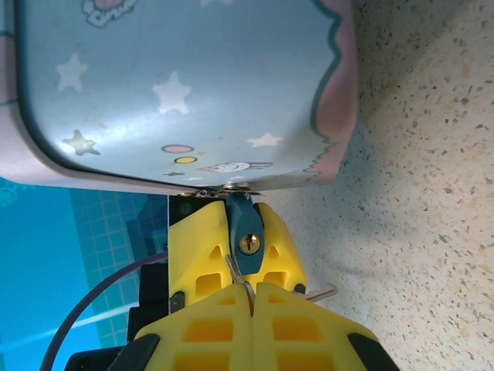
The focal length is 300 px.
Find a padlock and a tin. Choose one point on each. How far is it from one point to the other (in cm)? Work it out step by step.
Padlock: at (248, 229), depth ~ 11.0 cm
Tin: at (177, 85), depth ~ 5.2 cm
Difference across the image ~ 3.5 cm
Depth difference = 11.0 - 5.2 = 5.8 cm
Total distance = sqrt(difference across the image**2 + depth difference**2) = sqrt(3.5**2 + 5.8**2) = 6.8 cm
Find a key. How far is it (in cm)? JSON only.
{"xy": [236, 272], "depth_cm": 11.5}
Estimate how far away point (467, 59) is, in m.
0.113
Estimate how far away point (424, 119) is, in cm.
14.1
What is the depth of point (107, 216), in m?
0.715
